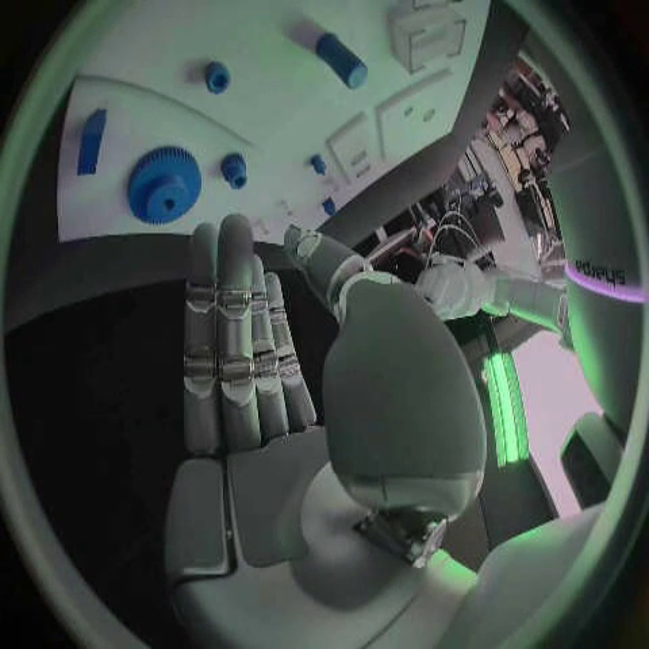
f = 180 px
<question>Taking depth into account, what's the distance between point (310, 212) and point (413, 183)? Round it. Reply in plain English.</question>
<answer>distance from point (310, 212) to point (413, 183) is roughly 32 cm</answer>
<question>Tell me which of point (330, 200) and point (202, 175) sits nearer to the lens. Reply in plain English.</question>
<answer>In this photo, of point (330, 200) and point (202, 175), the one closer to the camera is point (202, 175).</answer>
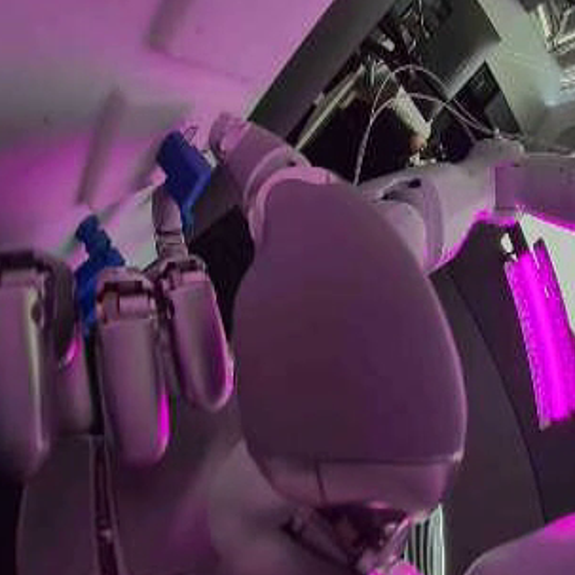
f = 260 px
<question>Taking depth into account, what's the distance between point (355, 76) and point (37, 156)? Round it. Reply in plain English.</question>
<answer>distance from point (355, 76) to point (37, 156) is roughly 165 cm</answer>
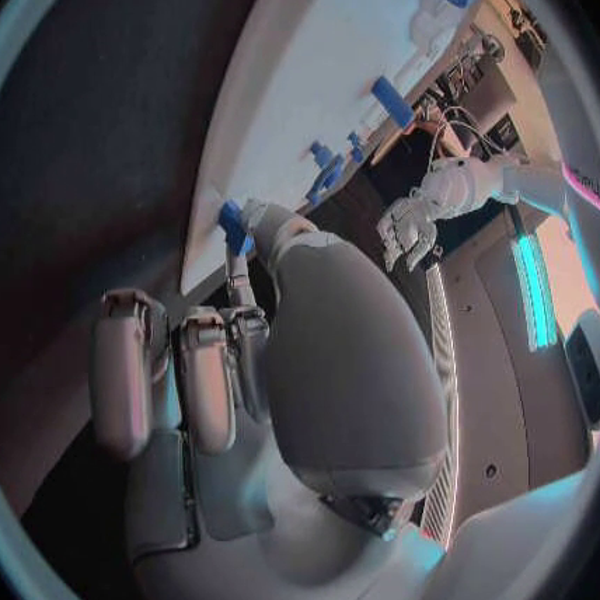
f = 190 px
<question>Taking depth into account, what's the distance between point (436, 330) and point (160, 216)? Round it. Reply in plain English.</question>
<answer>distance from point (436, 330) to point (160, 216) is roughly 238 cm</answer>
